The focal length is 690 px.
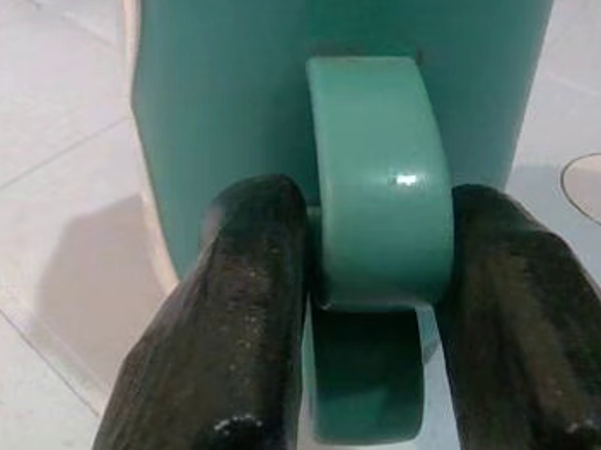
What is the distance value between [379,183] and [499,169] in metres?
0.071

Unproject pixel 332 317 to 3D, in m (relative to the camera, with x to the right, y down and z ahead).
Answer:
(0.004, 0.012, 0.094)

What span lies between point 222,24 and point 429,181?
0.042m

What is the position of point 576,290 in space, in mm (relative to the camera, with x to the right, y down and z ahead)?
(27, 6, 69)

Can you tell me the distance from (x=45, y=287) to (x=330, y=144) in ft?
0.401

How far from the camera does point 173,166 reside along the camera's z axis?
0.446 ft

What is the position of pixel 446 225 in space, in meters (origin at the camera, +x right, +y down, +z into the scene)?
(0.017, 0.000, 0.080)

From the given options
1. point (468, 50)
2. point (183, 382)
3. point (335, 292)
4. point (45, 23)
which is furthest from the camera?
point (45, 23)

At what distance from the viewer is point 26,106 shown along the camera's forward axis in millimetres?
253

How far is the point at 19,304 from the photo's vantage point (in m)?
0.177

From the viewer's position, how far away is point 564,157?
24.0cm

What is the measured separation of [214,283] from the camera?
6.9cm

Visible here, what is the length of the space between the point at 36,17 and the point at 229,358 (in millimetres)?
304

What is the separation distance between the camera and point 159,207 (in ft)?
0.507

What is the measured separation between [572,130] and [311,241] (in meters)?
0.201

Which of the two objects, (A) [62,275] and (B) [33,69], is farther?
(B) [33,69]

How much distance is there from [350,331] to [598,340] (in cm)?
3.7

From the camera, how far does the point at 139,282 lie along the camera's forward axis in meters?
0.185

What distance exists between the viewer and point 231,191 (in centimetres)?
9.0

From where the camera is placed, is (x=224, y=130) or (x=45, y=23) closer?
(x=224, y=130)

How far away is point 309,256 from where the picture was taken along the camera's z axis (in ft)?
0.278

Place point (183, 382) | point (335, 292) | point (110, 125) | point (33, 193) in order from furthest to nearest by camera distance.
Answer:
1. point (110, 125)
2. point (33, 193)
3. point (335, 292)
4. point (183, 382)

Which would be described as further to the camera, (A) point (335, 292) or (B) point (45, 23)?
(B) point (45, 23)
